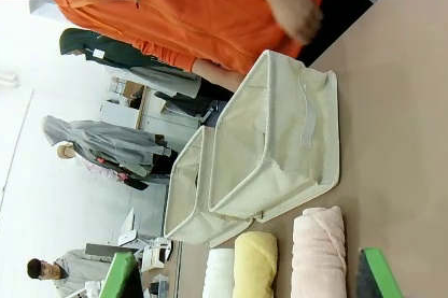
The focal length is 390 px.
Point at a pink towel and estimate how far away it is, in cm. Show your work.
Pixel: (320, 284)
Edges: (291, 285), (346, 285)
Apparent size = 346 − 291 = 55 px
Actual size ≈ 7.5 cm
Distance = focal length × actual size ÷ apparent size = 390 × 7.5 ÷ 55 = 53.2 cm
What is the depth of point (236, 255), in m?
0.70
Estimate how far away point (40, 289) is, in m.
4.08
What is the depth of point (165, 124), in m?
4.44
